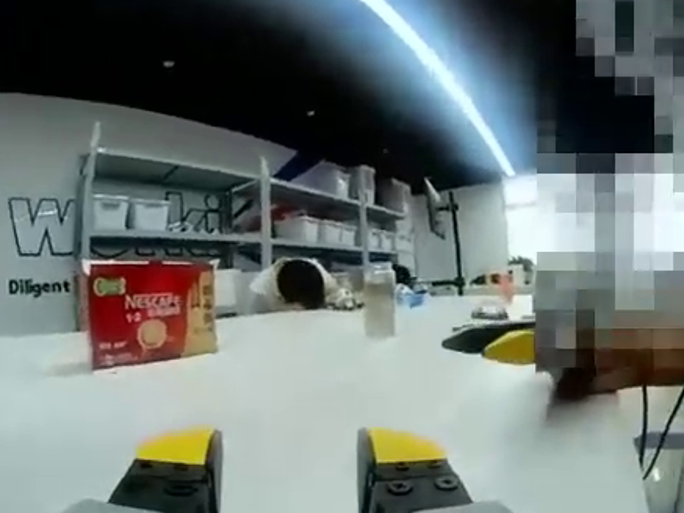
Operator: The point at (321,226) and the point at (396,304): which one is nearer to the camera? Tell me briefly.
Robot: The point at (396,304) is nearer the lens.
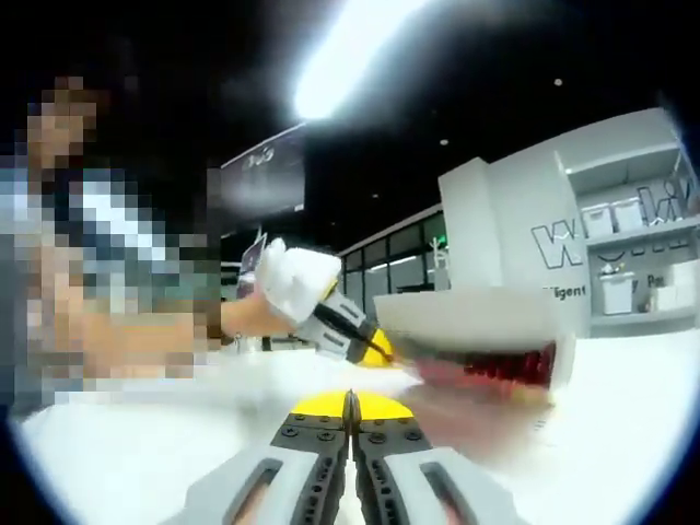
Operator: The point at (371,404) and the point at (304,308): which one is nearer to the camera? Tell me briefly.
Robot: The point at (371,404) is nearer the lens.
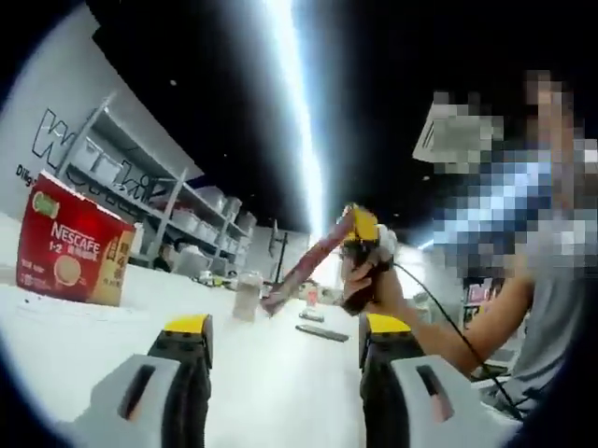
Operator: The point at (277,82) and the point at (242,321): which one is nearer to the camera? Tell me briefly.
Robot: The point at (242,321) is nearer the lens.
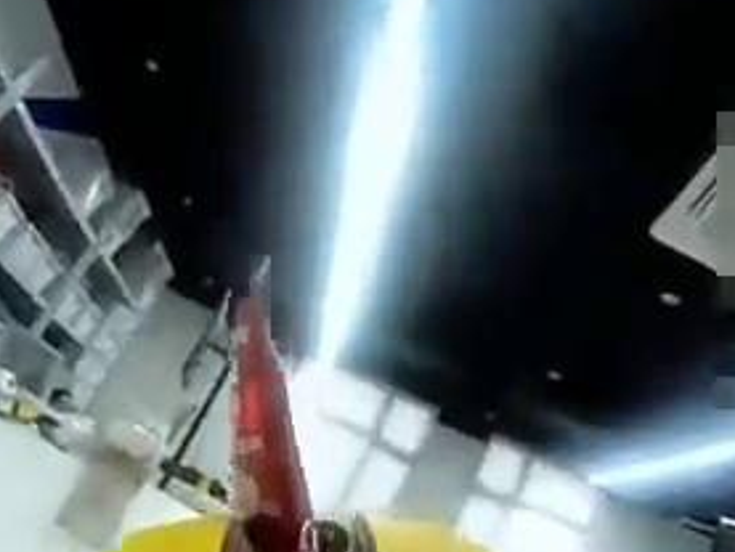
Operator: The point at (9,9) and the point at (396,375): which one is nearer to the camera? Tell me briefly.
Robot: The point at (9,9) is nearer the lens.
